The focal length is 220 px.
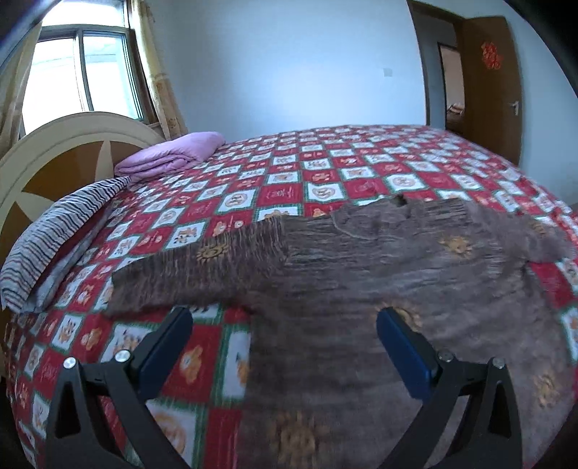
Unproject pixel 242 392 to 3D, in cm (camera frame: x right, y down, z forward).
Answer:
(-3.5, 13.1, 16.4)

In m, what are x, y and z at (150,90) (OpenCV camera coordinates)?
(-0.973, -1.152, 1.108)

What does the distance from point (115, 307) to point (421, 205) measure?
532 millimetres

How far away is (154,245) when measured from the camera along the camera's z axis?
410 mm

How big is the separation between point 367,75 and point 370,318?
2.289 m

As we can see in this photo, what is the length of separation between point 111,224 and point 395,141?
1090mm

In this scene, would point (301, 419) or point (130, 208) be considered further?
point (130, 208)

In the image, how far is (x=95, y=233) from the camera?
1.688 feet

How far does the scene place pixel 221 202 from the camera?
48.7 cm

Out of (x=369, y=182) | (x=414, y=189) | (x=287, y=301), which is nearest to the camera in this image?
(x=287, y=301)

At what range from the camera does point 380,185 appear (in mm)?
443

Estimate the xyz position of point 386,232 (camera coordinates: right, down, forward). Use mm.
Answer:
(154, -20, 301)

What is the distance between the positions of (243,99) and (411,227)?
2037mm

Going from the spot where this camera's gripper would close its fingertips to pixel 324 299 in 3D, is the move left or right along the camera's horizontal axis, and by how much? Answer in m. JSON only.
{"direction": "right", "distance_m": 0.045}

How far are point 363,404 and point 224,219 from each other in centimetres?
38.7

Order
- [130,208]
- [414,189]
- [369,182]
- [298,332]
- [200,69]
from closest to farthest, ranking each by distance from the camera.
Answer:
[298,332], [414,189], [369,182], [130,208], [200,69]

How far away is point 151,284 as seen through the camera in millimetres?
296

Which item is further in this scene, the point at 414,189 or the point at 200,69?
the point at 200,69

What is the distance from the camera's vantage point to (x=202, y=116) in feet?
5.890

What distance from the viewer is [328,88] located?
165.4cm

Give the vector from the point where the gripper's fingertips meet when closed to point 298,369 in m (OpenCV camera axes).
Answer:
(0.014, 0.073, 0.040)

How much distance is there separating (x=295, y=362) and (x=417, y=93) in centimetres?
258.4

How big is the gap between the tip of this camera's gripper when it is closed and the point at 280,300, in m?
0.109

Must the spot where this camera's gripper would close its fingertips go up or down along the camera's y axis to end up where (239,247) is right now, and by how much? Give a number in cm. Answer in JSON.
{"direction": "up", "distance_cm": 3.2}

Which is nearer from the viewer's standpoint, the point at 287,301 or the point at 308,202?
the point at 287,301

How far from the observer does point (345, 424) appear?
125 millimetres

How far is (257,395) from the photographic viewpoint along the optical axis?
158mm
